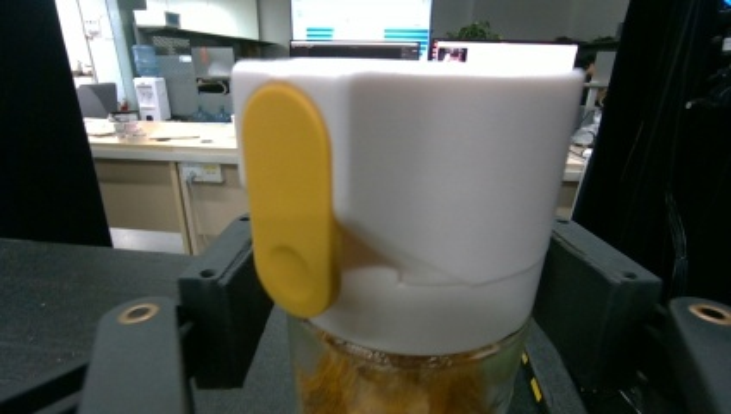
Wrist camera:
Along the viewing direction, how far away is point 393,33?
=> ~385.8 cm
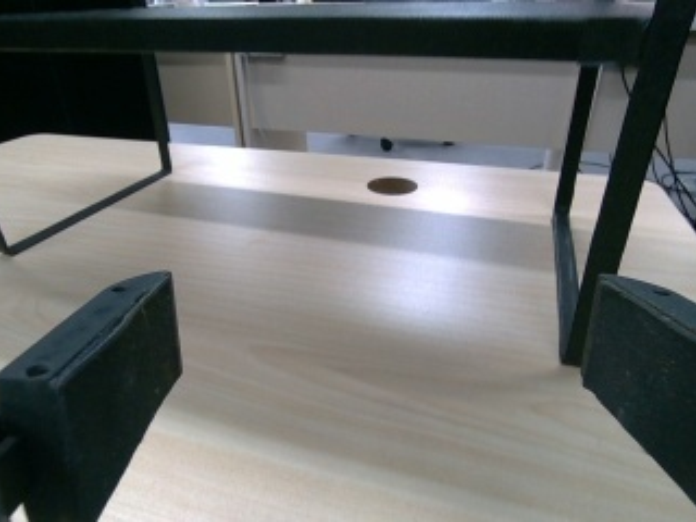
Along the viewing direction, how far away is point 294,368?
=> ~20.5 cm
